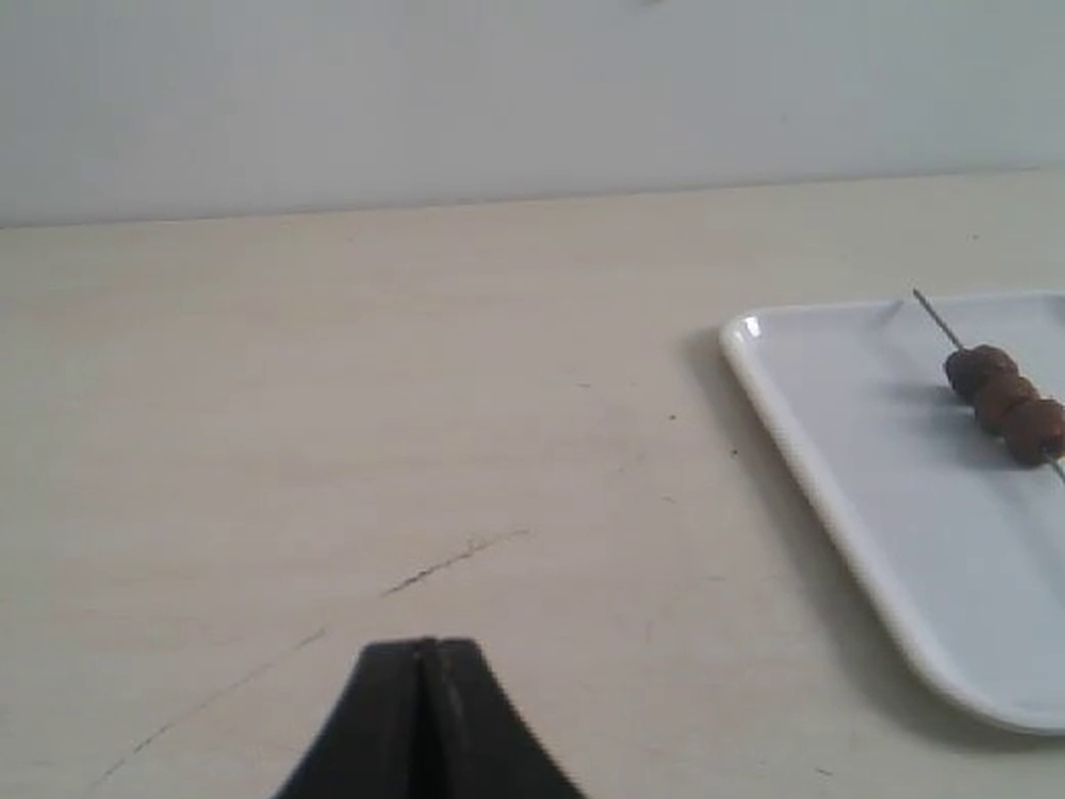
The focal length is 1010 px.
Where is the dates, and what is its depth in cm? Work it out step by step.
Pixel: (1004, 402)
Endpoints: (984, 429), (1029, 382)
Size in pixels = √((1029 - 984)² + (429 - 382)²) = 65 px
True size ≈ 2.6 cm
Distance from the camera = focal length × true size / size in pixels = 1010 × 2.6 / 65 = 40.4 cm
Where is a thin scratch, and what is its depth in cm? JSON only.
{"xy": [451, 560], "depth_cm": 38.9}
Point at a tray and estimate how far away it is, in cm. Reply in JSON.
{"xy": [840, 472], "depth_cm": 41.9}
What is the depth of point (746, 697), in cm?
32.9
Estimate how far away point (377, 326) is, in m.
0.54
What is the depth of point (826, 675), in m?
0.34
